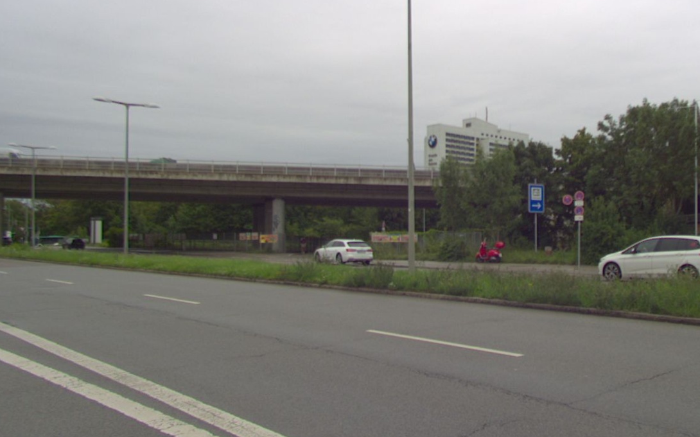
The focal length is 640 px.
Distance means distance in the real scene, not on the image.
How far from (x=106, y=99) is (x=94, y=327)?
2711 centimetres

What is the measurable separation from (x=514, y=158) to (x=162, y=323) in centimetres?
2882

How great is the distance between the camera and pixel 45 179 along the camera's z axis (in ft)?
222

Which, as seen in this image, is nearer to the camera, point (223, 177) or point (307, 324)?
point (307, 324)

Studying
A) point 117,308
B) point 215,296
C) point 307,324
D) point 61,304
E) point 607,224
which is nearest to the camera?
point 307,324

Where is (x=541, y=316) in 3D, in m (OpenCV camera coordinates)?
(3.43, 1.71, 11.13)

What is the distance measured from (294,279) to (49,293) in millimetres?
6229

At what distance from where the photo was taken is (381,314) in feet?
38.6

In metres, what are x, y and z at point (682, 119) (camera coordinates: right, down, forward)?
(17.71, -5.15, 32.15)

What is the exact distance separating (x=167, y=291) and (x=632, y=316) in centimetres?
1198

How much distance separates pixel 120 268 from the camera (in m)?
29.5

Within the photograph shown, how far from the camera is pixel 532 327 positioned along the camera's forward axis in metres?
9.59

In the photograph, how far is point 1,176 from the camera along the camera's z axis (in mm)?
67997

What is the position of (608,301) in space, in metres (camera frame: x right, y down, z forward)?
(4.45, 1.40, 10.54)

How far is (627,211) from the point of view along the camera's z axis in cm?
3479

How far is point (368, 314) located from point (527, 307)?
9.84ft

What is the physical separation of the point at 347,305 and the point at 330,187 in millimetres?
51724

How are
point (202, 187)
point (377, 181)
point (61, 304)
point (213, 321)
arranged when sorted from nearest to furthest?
point (213, 321), point (61, 304), point (377, 181), point (202, 187)

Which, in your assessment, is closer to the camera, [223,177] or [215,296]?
[215,296]

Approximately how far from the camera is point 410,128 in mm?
17058

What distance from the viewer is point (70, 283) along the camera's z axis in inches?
840

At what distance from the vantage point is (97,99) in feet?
116
